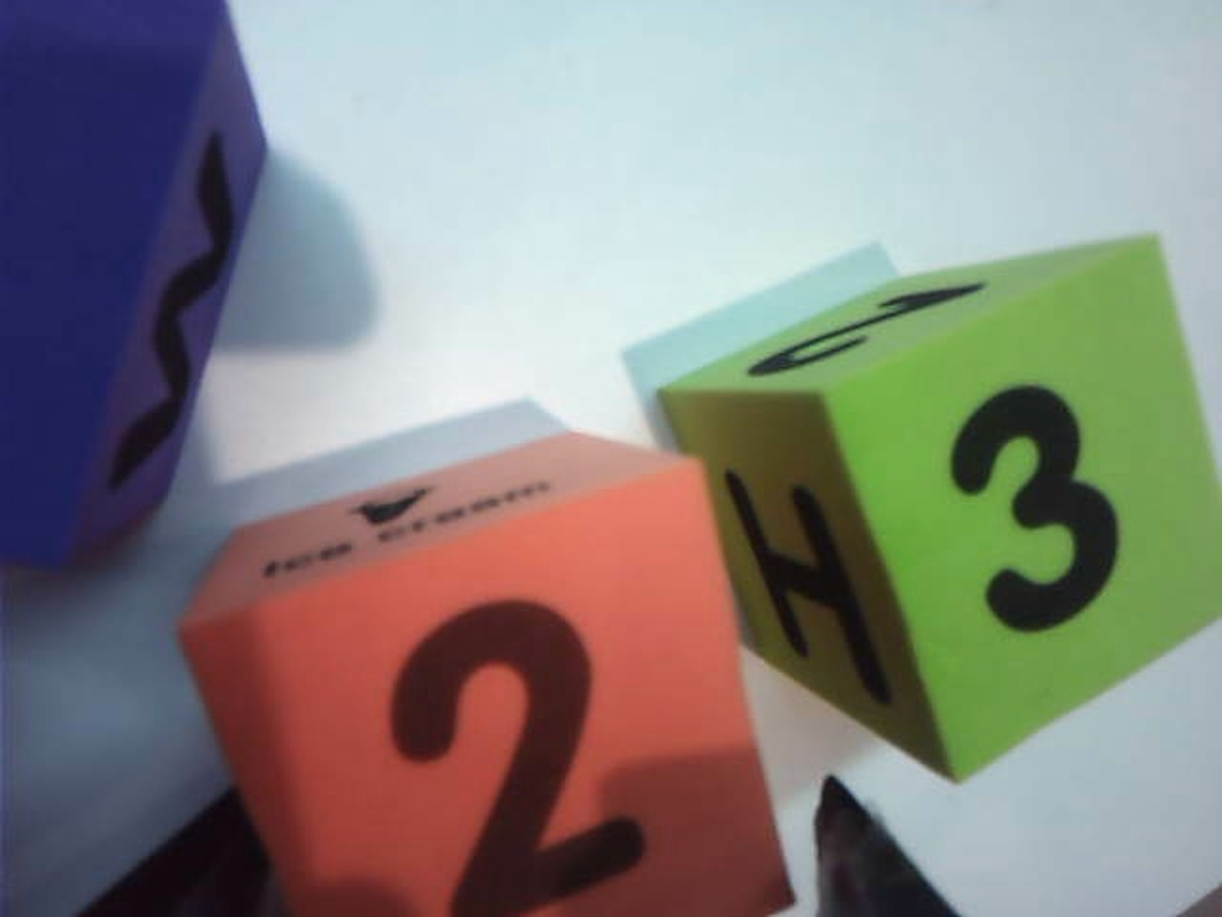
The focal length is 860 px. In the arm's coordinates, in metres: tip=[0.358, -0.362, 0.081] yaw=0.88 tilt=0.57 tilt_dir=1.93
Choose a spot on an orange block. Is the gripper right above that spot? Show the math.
Orange block: pixel (487, 709)
Going straight down, the gripper lands at: (542, 808)
Offset right in the picture ≈ -0.009 m
Offset up in the picture ≈ 0.015 m
Picture right, in the arm's axes = (cos(yaw), sin(yaw)) = (cos(0.88), sin(0.88)) = (0.637, 0.771)
Picture up, in the arm's axes = (-sin(yaw), cos(yaw)) = (-0.771, 0.637)
Move = offset right × picture right + offset up × picture up = -0.009 × (0.637, 0.771) + 0.015 × (-0.771, 0.637) = (-0.017, 0.003) m
New position = tip + move = (0.358, -0.362) + (-0.017, 0.003) = (0.341, -0.359) m
Length of the move = √((-0.017)² + 0.003²) = 0.017 m
Lined up (within 0.02 m)? 0.017 < 0.02, so yes
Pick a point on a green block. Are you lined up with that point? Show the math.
Green block: pixel (955, 537)
Going straight down, the gripper lands at: (542, 808)
Offset right in the picture ≈ 0.043 m
Offset up in the picture ≈ 0.031 m
Picture right, in the arm's axes = (cos(yaw), sin(yaw)) = (cos(0.88), sin(0.88)) = (0.637, 0.771)
Picture up, in the arm's axes = (-sin(yaw), cos(yaw)) = (-0.771, 0.637)
Move = offset right × picture right + offset up × picture up = 0.043 × (0.637, 0.771) + 0.031 × (-0.771, 0.637) = (0.003, 0.053) m
New position = tip + move = (0.358, -0.362) + (0.003, 0.053) = (0.361, -0.309) m
Length of the move = √(0.003² + 0.053²) = 0.053 m
Lined up (within 0.02 m)? 0.053 ≥ 0.02, so no
